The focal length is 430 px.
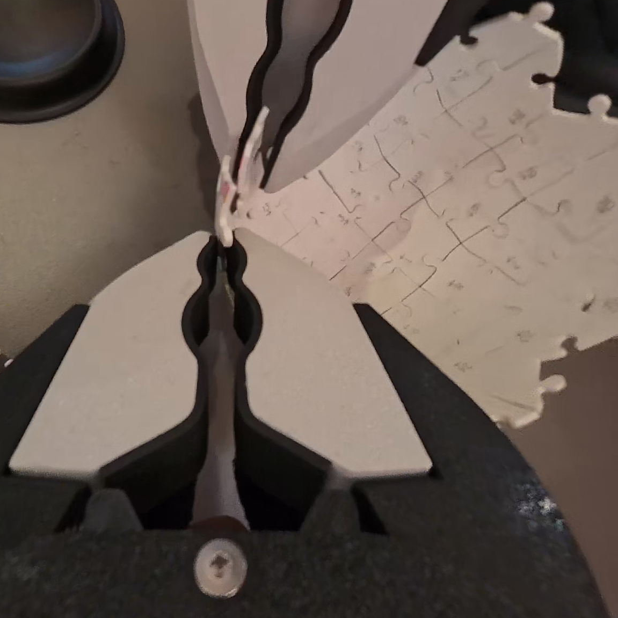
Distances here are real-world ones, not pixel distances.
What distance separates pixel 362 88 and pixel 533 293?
0.099m

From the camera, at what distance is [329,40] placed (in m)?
0.112

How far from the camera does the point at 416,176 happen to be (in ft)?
0.588

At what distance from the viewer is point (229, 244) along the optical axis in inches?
4.59

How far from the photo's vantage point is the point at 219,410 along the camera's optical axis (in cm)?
16.3

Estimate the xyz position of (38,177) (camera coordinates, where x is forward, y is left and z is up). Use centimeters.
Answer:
(14.6, 10.5, 5.0)

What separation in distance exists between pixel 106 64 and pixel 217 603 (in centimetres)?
19.0

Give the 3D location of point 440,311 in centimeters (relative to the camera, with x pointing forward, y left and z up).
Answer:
(18.6, -4.9, 0.0)

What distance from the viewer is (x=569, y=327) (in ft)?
0.535

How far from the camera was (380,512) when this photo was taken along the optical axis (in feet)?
0.210

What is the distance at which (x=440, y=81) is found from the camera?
0.160 meters

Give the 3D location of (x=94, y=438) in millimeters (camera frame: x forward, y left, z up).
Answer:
(64, 34, -20)

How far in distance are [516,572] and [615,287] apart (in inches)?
4.95

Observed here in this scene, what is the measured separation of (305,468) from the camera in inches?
2.71

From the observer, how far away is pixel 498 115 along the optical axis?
165mm
